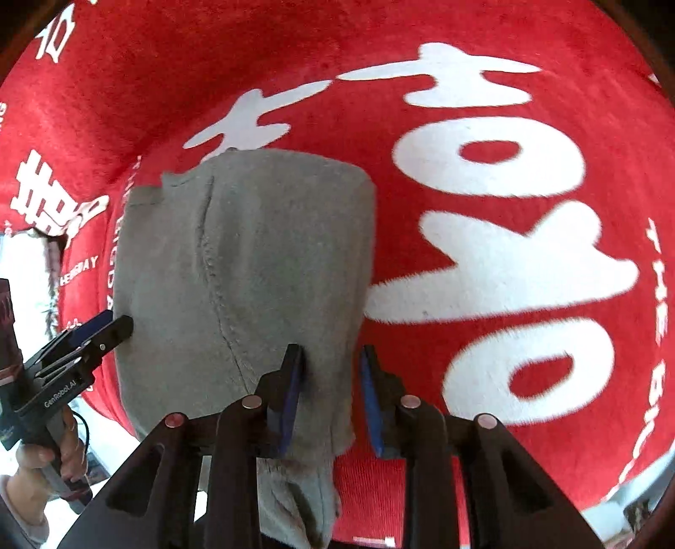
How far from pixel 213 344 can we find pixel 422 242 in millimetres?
140

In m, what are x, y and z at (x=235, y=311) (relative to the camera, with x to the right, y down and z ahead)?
(-0.055, 0.014, 0.146)

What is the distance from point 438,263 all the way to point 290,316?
0.286ft

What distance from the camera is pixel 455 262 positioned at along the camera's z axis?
0.14 meters

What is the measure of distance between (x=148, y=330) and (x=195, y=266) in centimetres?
7.8

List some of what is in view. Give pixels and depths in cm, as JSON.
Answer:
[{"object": "red blanket", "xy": [295, 63], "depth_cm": 20.3}]

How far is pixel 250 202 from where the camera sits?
0.15 m

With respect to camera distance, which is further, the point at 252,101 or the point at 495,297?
the point at 252,101

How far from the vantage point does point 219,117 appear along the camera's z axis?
0.777ft

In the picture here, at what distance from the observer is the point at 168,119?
0.24m

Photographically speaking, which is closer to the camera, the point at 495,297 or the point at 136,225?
the point at 495,297

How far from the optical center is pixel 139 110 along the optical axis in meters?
0.20

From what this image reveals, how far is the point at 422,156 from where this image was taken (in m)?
0.15

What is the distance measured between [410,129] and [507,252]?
0.349 ft

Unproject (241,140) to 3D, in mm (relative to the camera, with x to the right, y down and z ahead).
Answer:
(-86, -142, 214)

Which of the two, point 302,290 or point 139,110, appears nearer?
point 302,290

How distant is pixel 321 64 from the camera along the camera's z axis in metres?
0.19

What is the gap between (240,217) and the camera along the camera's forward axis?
155mm
